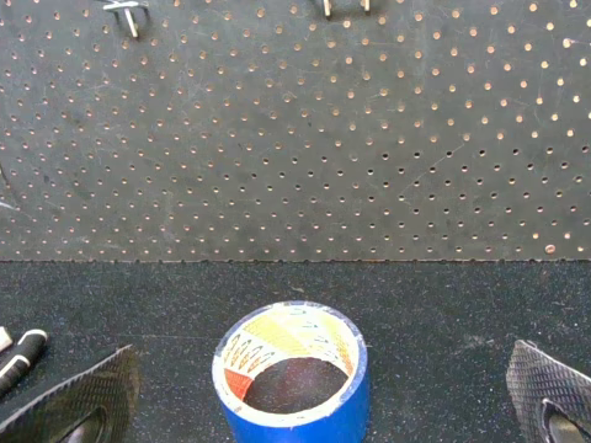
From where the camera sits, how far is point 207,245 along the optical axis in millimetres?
411

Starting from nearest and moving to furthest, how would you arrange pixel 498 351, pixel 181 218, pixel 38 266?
pixel 498 351
pixel 181 218
pixel 38 266

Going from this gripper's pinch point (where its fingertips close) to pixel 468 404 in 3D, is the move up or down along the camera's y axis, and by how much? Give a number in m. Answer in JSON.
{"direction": "down", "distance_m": 0.082}

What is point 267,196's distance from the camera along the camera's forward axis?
37.3 centimetres

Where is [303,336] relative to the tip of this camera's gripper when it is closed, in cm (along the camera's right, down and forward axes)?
(-0.2, 4.8, 17.9)

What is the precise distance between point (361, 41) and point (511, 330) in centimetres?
24.2

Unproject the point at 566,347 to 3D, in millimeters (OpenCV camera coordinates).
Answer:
(188, 88, 264)

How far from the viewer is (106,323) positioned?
0.358 meters

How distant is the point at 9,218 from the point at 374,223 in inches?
15.00

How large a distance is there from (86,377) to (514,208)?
0.342 meters

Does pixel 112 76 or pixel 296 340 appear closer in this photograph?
pixel 296 340

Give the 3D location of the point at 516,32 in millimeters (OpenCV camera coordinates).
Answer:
(158, -136, 278)

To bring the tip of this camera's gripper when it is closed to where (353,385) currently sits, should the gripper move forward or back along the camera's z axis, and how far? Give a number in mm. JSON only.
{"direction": "forward", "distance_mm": 109}

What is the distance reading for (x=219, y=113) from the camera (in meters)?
0.347

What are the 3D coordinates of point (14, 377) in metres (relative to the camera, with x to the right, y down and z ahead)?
(-0.209, 0.116, 0.313)

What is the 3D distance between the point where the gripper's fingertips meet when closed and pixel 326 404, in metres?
0.117

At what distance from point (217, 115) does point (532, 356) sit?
0.312 m

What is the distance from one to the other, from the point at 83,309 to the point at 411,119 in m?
0.334

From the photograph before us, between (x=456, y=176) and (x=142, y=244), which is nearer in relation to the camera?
(x=456, y=176)

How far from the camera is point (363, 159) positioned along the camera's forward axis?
340mm

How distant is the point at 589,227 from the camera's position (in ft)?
1.070

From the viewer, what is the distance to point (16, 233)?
0.451m

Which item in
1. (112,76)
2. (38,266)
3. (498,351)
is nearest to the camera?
(498,351)

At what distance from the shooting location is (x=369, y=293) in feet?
1.124

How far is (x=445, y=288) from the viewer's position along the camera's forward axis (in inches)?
13.13

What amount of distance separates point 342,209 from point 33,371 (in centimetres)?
27.8
